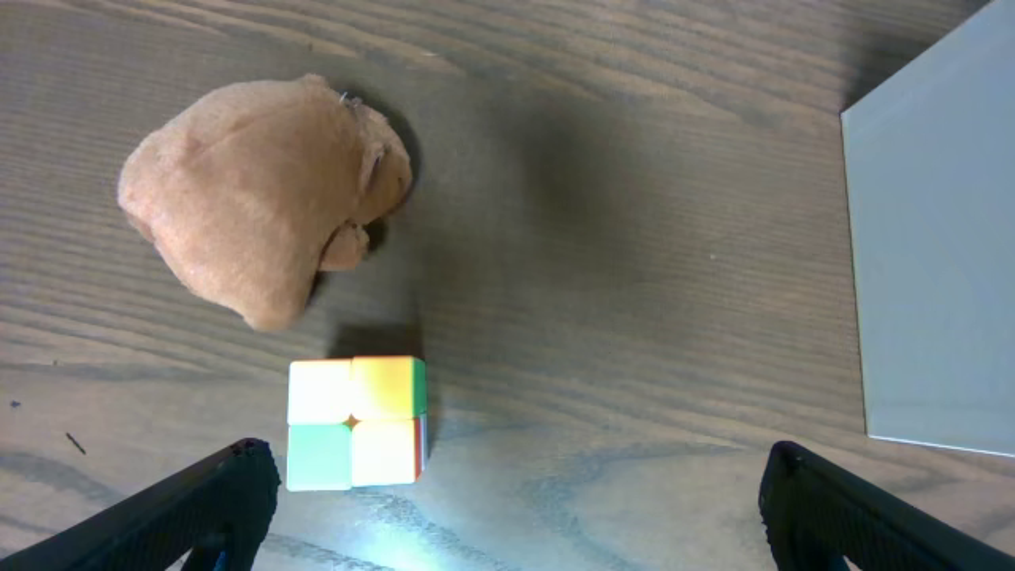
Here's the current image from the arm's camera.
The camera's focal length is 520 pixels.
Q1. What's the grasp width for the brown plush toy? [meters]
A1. about 0.10 metres

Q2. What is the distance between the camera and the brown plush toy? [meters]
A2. about 0.19 metres

